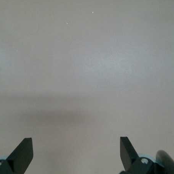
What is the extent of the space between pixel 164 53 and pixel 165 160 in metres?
0.598

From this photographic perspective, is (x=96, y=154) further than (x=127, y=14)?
Yes

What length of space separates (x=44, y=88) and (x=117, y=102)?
0.317 m

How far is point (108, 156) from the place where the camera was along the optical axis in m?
0.646

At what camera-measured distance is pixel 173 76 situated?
61.8 cm

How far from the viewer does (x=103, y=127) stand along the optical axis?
63.8 cm

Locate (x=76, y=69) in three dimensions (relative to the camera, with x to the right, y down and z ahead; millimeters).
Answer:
(-44, -74, 624)

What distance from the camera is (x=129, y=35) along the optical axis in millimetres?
610

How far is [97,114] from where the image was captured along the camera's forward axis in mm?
635

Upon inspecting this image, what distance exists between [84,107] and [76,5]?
16.79 inches

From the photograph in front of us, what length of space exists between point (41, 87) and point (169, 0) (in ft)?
2.097

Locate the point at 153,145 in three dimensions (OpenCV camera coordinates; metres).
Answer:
(0.287, 0.249, 0.637)

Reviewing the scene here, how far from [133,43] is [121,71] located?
125 millimetres

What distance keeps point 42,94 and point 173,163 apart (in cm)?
58.9

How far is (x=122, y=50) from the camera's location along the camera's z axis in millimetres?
615

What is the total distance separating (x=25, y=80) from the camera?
2.073 feet

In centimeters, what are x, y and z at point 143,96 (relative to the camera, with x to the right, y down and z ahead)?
(23.6, 3.9, 62.6)

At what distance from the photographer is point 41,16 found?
0.613 meters

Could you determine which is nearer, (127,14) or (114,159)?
(127,14)

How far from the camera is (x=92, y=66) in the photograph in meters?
0.622
